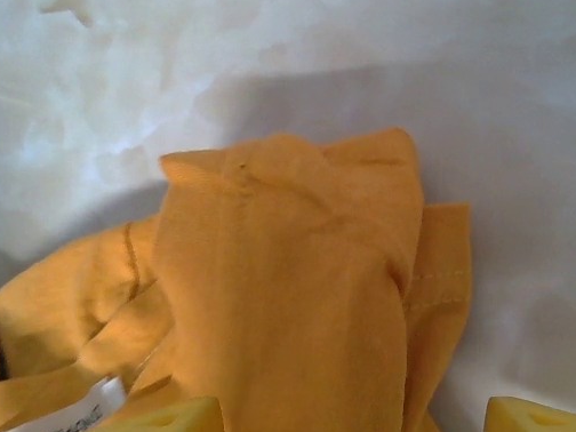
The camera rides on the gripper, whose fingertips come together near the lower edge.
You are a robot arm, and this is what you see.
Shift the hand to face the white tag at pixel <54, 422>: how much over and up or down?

0.082 metres to the left; 0.024 metres down.

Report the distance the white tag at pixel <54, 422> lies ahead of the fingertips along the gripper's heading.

0.021 metres.

